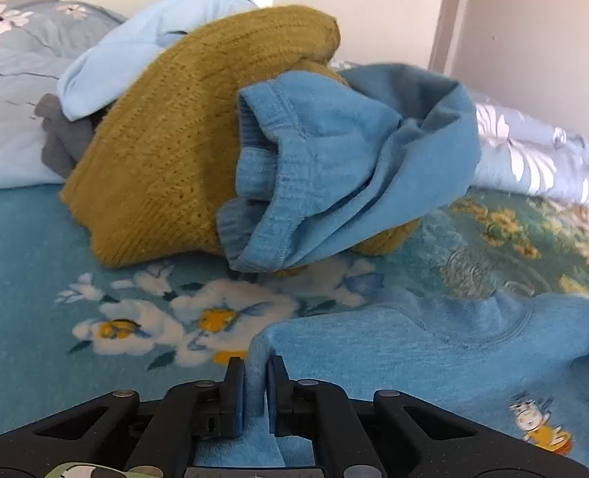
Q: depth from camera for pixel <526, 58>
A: Pixel <526, 58> sits about 82.7 inches away.
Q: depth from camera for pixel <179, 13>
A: Pixel <179, 13> sits about 11.2 inches away.
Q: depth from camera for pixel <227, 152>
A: Pixel <227, 152> sits about 10.0 inches away.
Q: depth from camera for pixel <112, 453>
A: Pixel <112, 453> sits about 2.4 inches away.
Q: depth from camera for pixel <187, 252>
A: Pixel <187, 252> sits about 11.0 inches away.
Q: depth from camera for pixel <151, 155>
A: Pixel <151, 155> sits about 9.7 inches away.
